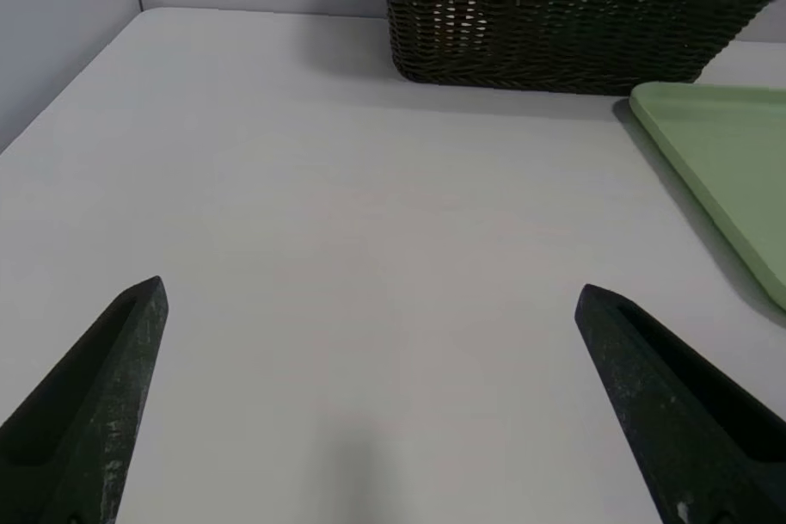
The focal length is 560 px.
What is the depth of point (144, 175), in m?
0.331
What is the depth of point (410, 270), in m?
0.275
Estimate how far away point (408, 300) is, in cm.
25.9
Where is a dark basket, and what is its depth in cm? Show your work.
Position in the image: (570, 52)
Edges: (391, 48), (723, 48)
Apparent span = 723 - 391 = 332 px
True span ≈ 24.0 cm
Distance from the camera = focal length * true span / apparent span = 560 * 24.0 / 332 = 40.5 cm
